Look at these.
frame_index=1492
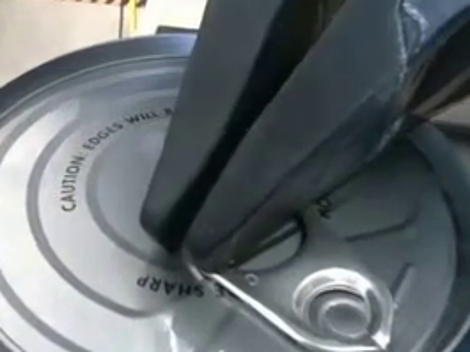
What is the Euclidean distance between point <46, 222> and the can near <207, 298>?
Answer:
~1 inch
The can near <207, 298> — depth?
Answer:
~3 inches
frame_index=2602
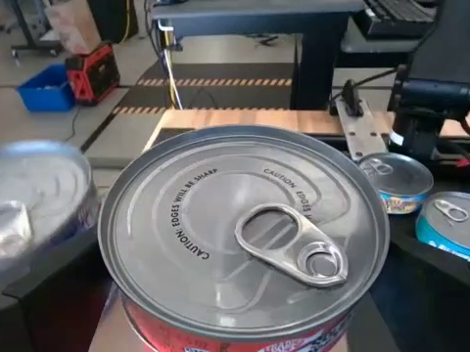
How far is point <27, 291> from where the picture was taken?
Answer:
~2 inches
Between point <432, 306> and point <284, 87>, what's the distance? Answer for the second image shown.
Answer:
~110 inches
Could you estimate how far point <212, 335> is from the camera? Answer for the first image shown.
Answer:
~3 inches
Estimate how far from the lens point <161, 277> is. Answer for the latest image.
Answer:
~3 inches
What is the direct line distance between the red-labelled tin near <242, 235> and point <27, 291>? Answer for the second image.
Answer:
~2 inches
